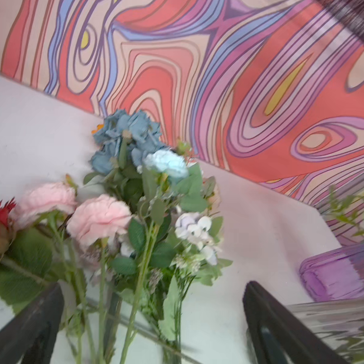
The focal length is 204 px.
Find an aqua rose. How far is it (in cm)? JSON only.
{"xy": [166, 164], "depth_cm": 29.2}
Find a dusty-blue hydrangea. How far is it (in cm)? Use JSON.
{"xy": [125, 138], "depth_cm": 35.4}
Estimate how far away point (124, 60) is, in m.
0.468
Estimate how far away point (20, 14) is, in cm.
41.0
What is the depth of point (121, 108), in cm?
53.7
